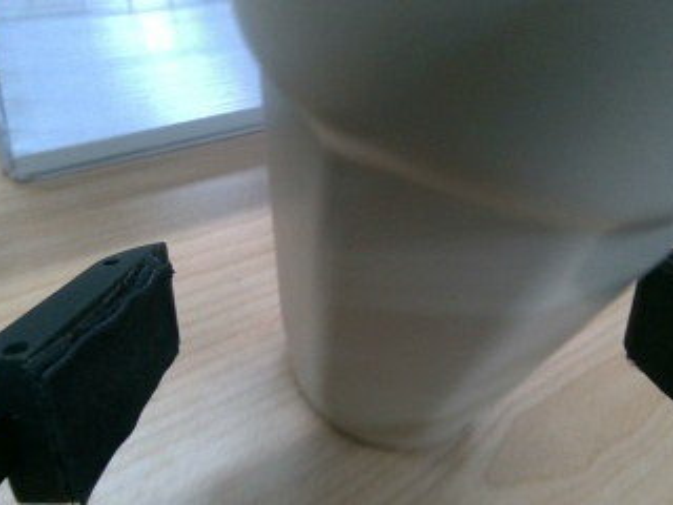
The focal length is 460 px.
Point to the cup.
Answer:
(413,306)

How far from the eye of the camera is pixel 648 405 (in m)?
0.16

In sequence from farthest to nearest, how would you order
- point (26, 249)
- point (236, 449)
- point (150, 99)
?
point (150, 99)
point (26, 249)
point (236, 449)

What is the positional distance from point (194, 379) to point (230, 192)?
0.09m

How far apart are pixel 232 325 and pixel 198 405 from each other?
3.0 centimetres

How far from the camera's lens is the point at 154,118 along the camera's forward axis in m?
0.23

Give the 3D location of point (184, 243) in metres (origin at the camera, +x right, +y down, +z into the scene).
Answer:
(-0.062, -0.004, 0.187)

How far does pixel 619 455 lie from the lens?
148mm

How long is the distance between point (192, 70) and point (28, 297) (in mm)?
153

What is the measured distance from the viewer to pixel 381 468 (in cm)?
13.9

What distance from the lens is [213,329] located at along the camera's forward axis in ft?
0.54

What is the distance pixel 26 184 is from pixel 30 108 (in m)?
0.04

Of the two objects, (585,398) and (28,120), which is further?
(28,120)

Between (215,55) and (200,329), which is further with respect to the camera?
(215,55)

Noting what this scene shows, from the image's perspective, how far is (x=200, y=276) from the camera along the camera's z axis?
0.18 meters

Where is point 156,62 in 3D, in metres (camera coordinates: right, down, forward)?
(-0.101, -0.107, 0.259)

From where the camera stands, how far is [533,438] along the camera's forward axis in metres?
0.15

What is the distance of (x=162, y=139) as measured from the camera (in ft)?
0.74
